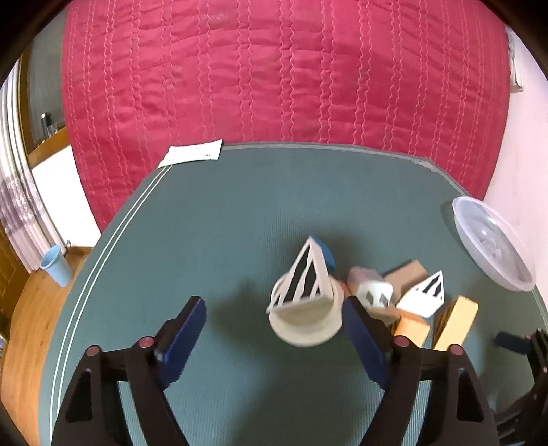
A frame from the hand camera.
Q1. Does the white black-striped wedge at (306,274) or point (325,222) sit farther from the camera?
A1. point (325,222)

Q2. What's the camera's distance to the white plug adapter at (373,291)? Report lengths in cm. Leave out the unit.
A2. 14.7

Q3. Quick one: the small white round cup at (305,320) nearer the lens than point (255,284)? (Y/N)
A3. Y

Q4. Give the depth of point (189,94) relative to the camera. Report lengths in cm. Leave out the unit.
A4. 40.2

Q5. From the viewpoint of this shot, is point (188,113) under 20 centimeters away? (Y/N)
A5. N

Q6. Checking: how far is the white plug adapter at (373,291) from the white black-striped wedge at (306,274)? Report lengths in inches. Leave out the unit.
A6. 2.3

